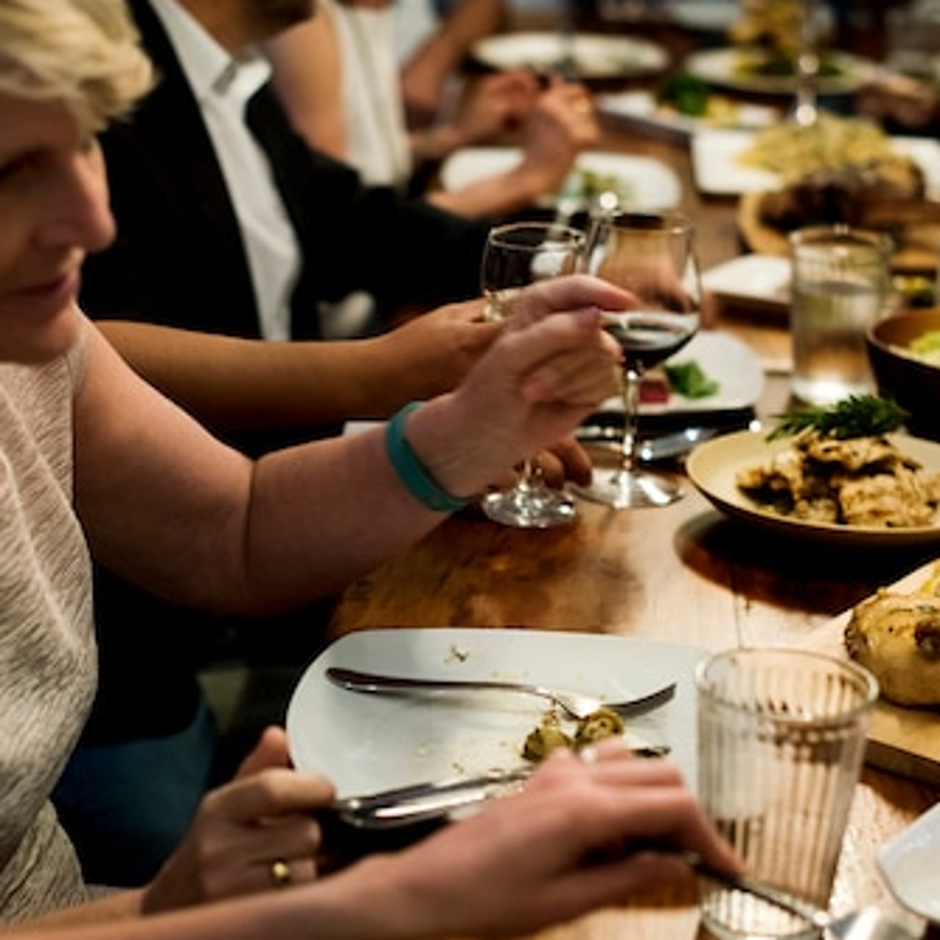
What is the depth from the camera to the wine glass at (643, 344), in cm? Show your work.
Edge pixels: (649, 213), (636, 509)
Actual span parallel to the image plane: about 28.9 cm
Apparent span = sqrt((649 - 636)^2 + (509 - 213)^2) = 296 px
Focal length: about 1720 px
Distance = focal length * actual span / apparent span = 1720 * 28.9 / 296 = 167.9 cm
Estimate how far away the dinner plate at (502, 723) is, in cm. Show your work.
Edge pixels: (288, 710), (696, 710)
Actual span parallel to the image plane: about 31.6 cm
Apparent span = 696 - 288 = 408 px
Distance = focal length * actual span / apparent span = 1720 * 31.6 / 408 = 133.2 cm
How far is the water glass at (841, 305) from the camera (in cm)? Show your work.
Edge pixels: (835, 225), (835, 403)
Actual span parallel to the image plane: about 21.4 cm
Apparent span = 403 - 225 = 178 px
Distance = focal length * actual span / apparent span = 1720 * 21.4 / 178 = 206.8 cm
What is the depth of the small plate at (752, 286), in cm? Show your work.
Edge pixels: (702, 274), (791, 285)
Actual span parallel to the image plane: about 12.8 cm
Apparent span = sqrt((791 - 702)^2 + (285 - 274)^2) = 90 px
Distance = focal length * actual span / apparent span = 1720 * 12.8 / 90 = 244.6 cm
